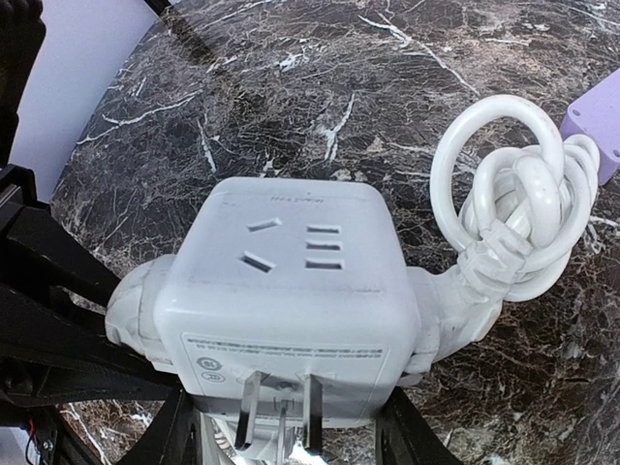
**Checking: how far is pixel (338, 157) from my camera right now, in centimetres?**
25.2 cm.

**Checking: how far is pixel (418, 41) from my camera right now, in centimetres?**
26.3 cm.

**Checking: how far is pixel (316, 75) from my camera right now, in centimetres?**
29.4 cm.

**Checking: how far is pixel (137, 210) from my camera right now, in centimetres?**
32.8 cm.

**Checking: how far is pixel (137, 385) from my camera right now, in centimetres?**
9.1 cm.

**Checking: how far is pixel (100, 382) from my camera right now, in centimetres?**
9.1 cm.

